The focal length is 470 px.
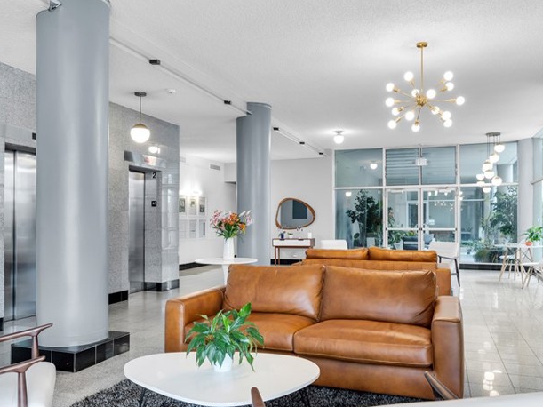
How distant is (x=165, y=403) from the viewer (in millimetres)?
3152

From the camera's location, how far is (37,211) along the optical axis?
158 inches

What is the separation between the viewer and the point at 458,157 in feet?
40.0

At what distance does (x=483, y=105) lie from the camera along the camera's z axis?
27.0 ft

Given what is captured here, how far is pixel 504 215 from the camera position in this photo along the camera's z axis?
38.4ft

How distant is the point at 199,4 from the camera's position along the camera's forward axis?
14.8 ft

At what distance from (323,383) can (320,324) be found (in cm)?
45

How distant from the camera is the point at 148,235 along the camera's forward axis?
28.3 feet

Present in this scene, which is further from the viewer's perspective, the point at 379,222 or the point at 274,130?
the point at 379,222

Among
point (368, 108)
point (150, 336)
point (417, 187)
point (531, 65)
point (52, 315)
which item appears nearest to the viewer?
point (52, 315)

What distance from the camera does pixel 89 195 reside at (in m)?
4.09

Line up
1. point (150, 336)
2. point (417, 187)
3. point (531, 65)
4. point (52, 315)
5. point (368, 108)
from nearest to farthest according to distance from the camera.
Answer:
point (52, 315) < point (150, 336) < point (531, 65) < point (368, 108) < point (417, 187)

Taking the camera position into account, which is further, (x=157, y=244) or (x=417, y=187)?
(x=417, y=187)

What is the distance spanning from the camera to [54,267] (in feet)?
13.0

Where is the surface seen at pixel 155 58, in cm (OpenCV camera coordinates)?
(-137, -173, 568)

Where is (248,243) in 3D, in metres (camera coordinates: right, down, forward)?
(-0.37, 0.67, 7.67)

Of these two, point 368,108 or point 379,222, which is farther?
point 379,222

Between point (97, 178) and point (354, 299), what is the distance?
2459 millimetres

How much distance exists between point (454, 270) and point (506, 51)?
5.34 meters

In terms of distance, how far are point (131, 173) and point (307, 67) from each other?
153 inches

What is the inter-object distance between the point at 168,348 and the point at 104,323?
104 cm

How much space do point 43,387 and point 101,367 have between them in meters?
1.71

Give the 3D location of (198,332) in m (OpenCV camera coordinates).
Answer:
(-0.40, 0.72, 2.55)
